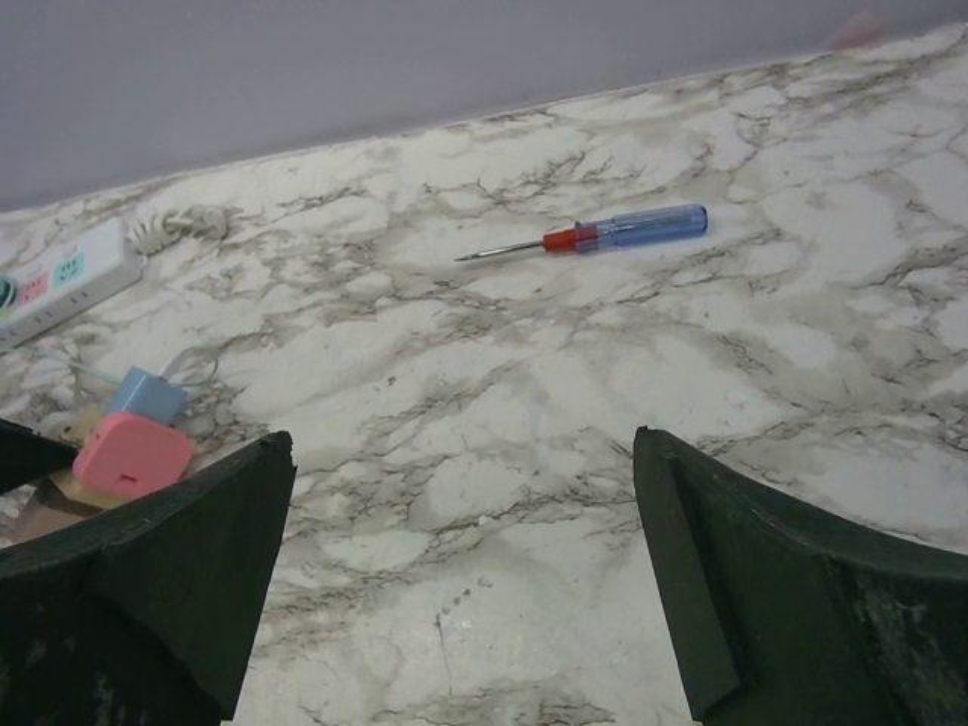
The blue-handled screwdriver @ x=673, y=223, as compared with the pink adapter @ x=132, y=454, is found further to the right in the image.
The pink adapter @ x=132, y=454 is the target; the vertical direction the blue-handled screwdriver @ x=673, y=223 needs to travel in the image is down.
